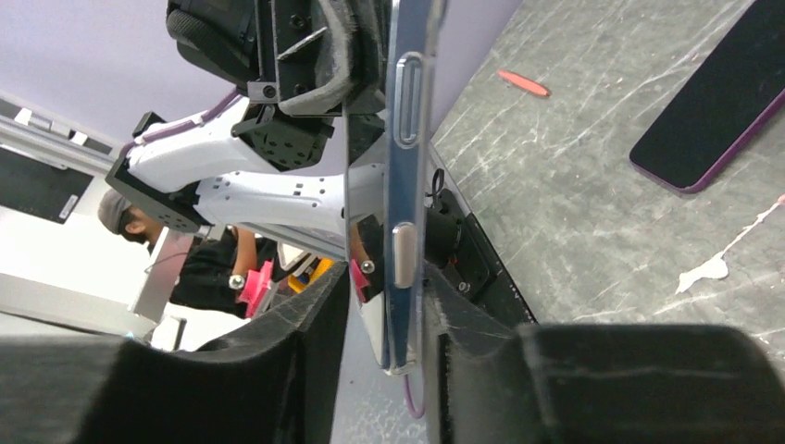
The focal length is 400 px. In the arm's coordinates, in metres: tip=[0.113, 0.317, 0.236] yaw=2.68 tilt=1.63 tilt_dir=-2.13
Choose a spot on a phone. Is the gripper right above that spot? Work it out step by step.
Phone: at (728, 99)
Where the gripper would land: (714, 404)
Error right in the picture ≈ 0.116 m
Error up in the picture ≈ 0.171 m
Picture right, in the arm's axes = (cos(yaw), sin(yaw)) = (cos(2.68), sin(2.68)) = (-0.895, 0.445)
Picture up, in the arm's axes = (-sin(yaw), cos(yaw)) = (-0.445, -0.895)
Move = error right * picture right + error up * picture up = 0.116 * (-0.895, 0.445) + 0.171 * (-0.445, -0.895) = (-0.180, -0.101) m
Goal = tip + move = (0.113, 0.317) + (-0.180, -0.101) = (-0.067, 0.216) m
Length of the move = sqrt((-0.180)^2 + (-0.101)^2) = 0.206 m
Lined up (within 0.02 m)? 0.206 >= 0.02, so no
